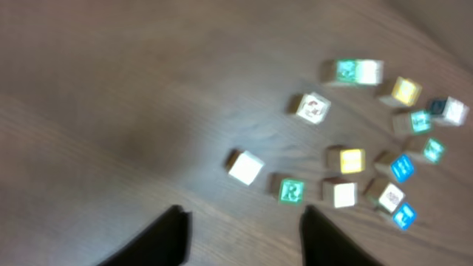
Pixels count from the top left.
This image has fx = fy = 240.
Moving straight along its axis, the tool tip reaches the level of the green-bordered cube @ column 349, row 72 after 24.1 cm.
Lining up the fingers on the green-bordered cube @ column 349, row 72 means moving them 14.5 cm right and 0.7 cm up.
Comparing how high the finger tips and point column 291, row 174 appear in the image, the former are lower.
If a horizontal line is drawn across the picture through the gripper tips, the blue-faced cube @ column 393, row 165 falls above it.
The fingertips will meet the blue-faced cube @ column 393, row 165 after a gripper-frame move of 21.6 cm right, 11.2 cm down and 20.6 cm forward.
